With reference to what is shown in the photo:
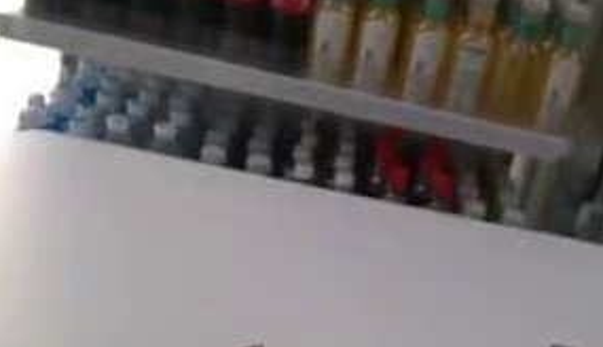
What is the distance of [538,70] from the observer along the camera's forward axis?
104.9 cm

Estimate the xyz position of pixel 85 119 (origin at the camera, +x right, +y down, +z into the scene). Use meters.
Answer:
(-0.357, -0.089, 1.206)

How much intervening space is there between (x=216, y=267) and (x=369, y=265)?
0.105m

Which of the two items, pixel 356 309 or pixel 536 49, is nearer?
pixel 356 309

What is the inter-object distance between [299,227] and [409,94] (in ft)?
2.000

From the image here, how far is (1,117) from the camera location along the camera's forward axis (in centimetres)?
169.8

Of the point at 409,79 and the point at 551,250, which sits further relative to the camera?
the point at 409,79

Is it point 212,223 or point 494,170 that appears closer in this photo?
point 212,223

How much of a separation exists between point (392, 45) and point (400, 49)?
0.070 ft

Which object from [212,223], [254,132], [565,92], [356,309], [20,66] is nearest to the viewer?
[356,309]

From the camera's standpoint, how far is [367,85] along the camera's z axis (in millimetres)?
1070

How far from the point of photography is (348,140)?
1.263 m

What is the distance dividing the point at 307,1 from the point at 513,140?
0.377 meters

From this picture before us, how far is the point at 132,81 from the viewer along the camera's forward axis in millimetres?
1290

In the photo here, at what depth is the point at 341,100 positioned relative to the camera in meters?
1.059

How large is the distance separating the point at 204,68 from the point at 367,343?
733 mm

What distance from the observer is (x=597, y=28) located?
103.5 cm

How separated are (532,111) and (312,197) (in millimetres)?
638

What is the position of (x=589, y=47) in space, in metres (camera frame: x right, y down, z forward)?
(0.445, -0.194, 1.044)

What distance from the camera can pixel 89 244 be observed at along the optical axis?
44.1 cm

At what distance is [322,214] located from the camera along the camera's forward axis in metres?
0.531

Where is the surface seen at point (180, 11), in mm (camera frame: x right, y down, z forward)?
(-177, -240, 1068)

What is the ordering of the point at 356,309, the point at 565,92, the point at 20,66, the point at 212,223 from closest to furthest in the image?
the point at 356,309 < the point at 212,223 < the point at 565,92 < the point at 20,66
